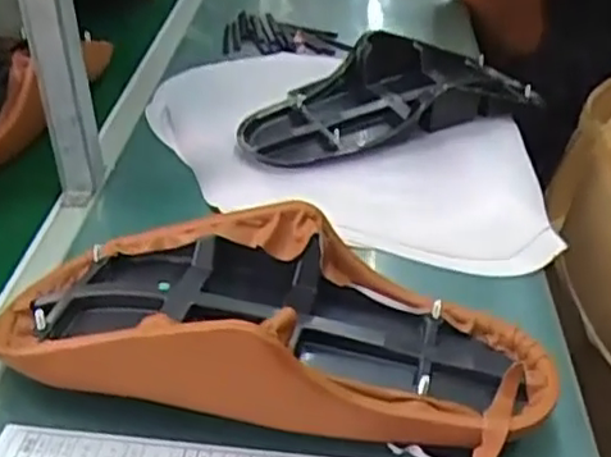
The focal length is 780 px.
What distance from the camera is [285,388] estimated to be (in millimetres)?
574

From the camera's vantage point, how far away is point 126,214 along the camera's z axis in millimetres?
924

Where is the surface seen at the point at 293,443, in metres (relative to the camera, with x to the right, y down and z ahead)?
(-0.009, 0.169, 0.615)

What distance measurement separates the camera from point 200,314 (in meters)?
0.65

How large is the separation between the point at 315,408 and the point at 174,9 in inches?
42.07

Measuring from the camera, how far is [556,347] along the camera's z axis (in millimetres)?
771

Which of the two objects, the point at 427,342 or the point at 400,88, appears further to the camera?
the point at 400,88

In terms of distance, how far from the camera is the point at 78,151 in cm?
89.3

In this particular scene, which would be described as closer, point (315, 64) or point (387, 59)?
point (387, 59)

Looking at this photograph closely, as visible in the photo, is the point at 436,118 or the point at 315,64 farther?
the point at 315,64

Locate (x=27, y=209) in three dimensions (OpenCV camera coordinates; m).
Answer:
(-0.324, -0.023, 0.917)

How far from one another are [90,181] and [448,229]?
16.44 inches

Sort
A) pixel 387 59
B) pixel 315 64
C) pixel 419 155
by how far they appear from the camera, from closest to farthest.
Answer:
pixel 419 155, pixel 387 59, pixel 315 64

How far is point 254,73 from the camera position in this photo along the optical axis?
3.995ft

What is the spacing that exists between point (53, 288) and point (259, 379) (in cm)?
27.0

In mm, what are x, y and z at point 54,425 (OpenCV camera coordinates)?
(-202, 159, 639)

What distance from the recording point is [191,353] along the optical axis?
0.58 metres

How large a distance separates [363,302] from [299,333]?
77 mm

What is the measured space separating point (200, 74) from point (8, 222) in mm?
406

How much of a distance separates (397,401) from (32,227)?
21.05 inches

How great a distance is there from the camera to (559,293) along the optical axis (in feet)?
3.53

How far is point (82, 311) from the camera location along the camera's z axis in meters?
0.69

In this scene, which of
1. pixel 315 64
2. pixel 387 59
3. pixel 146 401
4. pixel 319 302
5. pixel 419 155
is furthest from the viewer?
pixel 315 64
